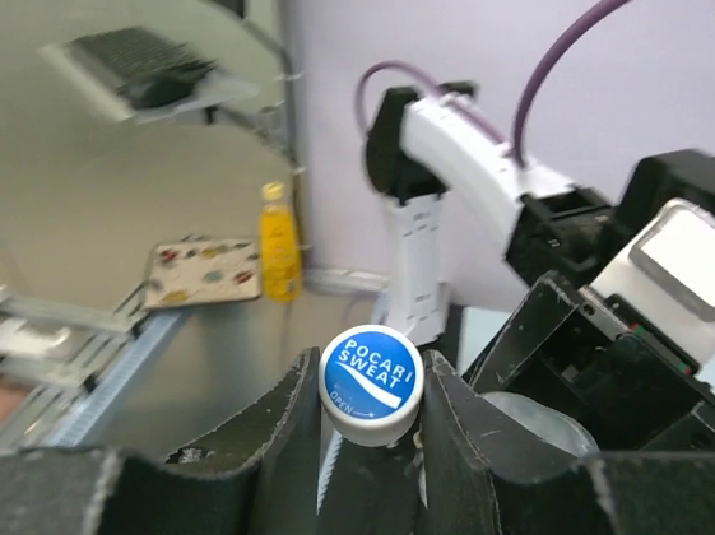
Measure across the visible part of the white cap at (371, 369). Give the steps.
Physical size ≈ 3.4 cm
Opposite edges: (371, 325), (371, 446)
Size in pixels = 446 - 325 = 121 px
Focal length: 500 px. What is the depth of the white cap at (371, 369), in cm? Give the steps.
Distance from the camera = focal length · physical size / size in pixels = 500 · 3.4 / 121 = 14.0 cm
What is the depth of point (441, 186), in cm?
55.4
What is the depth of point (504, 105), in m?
0.764
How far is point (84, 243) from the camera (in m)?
1.164
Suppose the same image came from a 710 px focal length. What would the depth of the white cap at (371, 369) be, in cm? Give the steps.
Distance from the camera = focal length · physical size / size in pixels = 710 · 3.4 / 121 = 20.0 cm
